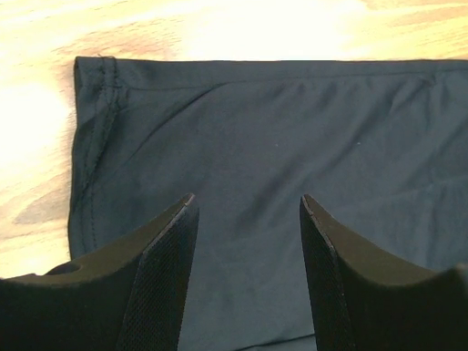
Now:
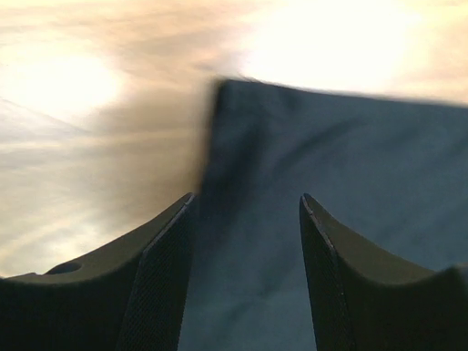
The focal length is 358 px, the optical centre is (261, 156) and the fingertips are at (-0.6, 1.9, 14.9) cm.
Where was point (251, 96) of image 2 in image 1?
[108, 71]
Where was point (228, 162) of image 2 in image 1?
[100, 135]
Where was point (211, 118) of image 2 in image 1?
[73, 96]
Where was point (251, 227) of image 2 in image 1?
[136, 194]
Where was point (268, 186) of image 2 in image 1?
[144, 155]
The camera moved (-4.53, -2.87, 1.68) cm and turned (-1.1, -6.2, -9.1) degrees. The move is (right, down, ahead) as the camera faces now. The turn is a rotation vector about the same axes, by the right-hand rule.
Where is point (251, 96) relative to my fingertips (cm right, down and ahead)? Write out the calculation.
In image 1: (108, 71)
Lens distortion: small
With the camera's turn undone = (108, 71) rotated by (1.1, 6.2, 9.1) degrees = (166, 48)
Parallax in x = 166 − 251 = -85 px
Pixels from centre = 166 − 261 = -95 px
Depth = (focal length × move right − pixels from centre × move ahead) ÷ parallax = (358 × (-4.53) − (-95) × 1.68) ÷ (-85) = (-1621.74 − (-159.6)) ÷ (-85) = -1462.14 ÷ (-85) = 17.2 cm
Right of the camera = (x − centre x) × depth ÷ focal length = (251 − 261) × 17.2 ÷ 358 = -0.5 cm
Down from the camera = (y − centre y) × depth ÷ focal length = (96 − 156) × 17.2 ÷ 358 = -2.9 cm
Offset = (right, down, depth) − fingertips = (-0.5, -2.9, 17.2) − (-0.6, 1.9, 14.9) = (0.1, -4.8, 2.3) cm
Would the fingertips close on that exact spot? no
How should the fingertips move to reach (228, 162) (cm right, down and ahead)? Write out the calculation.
In image 1: (100, 135)
Lens distortion: small
With the camera's turn undone = (100, 135) rotated by (1.1, 6.2, 9.1) degrees = (150, 108)
Parallax in x = 150 − 228 = -78 px
Pixels from centre = 150 − 261 = -111 px
Depth = (focal length × move right − pixels from centre × move ahead) ÷ parallax = (358 × (-4.53) − (-111) × 1.68) ÷ (-78) = (-1621.74 − (-186.48)) ÷ (-78) = -1435.26 ÷ (-78) = 18.4 cm
Right of the camera = (x − centre x) × depth ÷ focal length = (228 − 261) × 18.4 ÷ 358 = -1.7 cm
Down from the camera = (y − centre y) × depth ÷ focal length = (162 − 156) × 18.4 ÷ 358 = 0.3 cm
Offset = (right, down, depth) − fingertips = (-1.7, 0.3, 18.4) − (-0.6, 1.9, 14.9) = (-1.1, -1.6, 3.5) cm
Would the fingertips close on that exact spot? no
